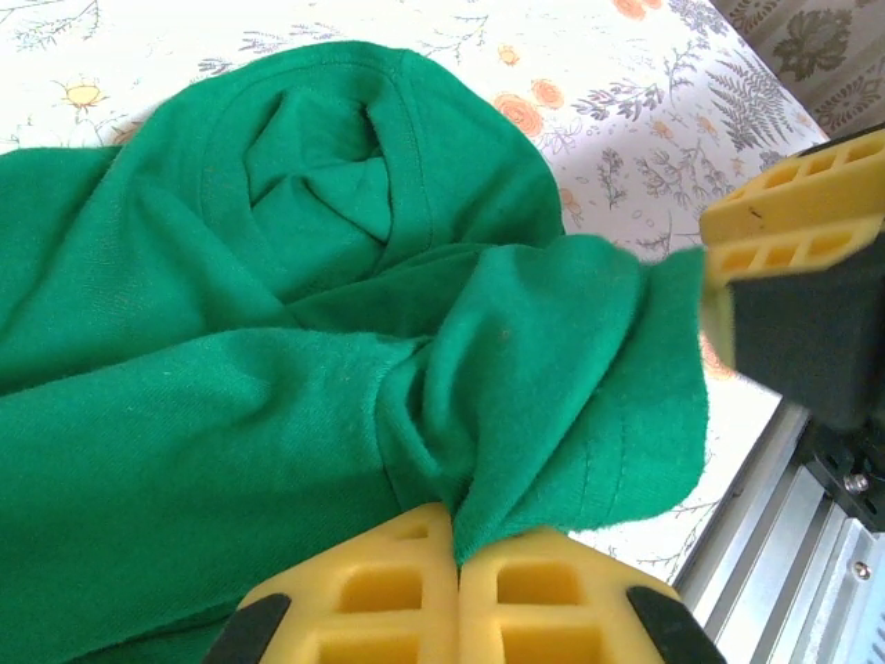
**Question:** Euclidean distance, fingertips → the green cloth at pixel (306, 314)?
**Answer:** 11.6 cm.

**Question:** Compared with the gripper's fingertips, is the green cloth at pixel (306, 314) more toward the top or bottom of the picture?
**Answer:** Top.

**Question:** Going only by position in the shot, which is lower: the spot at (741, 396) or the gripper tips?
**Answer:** The gripper tips.

